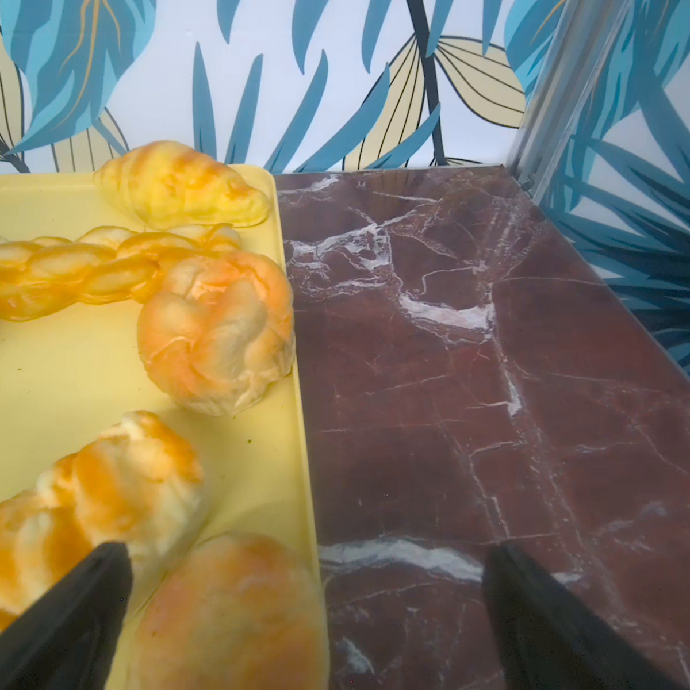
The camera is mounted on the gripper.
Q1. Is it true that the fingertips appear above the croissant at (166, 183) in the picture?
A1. No.

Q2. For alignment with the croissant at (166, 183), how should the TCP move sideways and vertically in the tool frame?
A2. Shift 4.2 inches left and 2.2 inches up.

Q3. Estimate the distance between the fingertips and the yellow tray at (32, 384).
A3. 8.0 inches from the fingertips.

